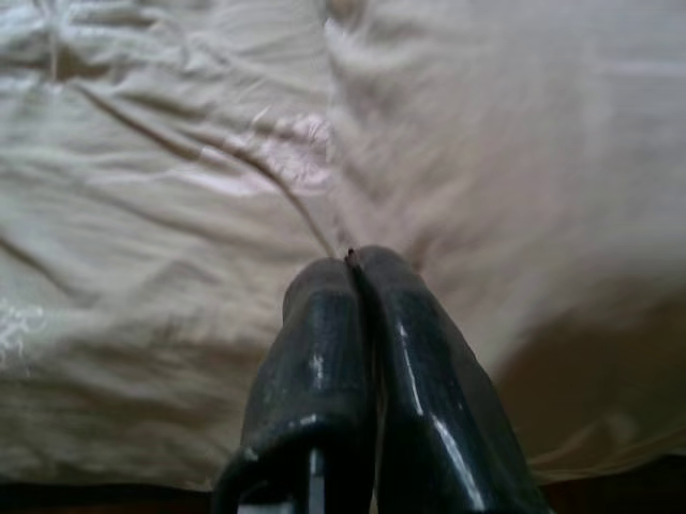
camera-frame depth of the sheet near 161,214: 0.30 meters.
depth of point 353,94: 0.25 meters.
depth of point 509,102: 0.17 meters.
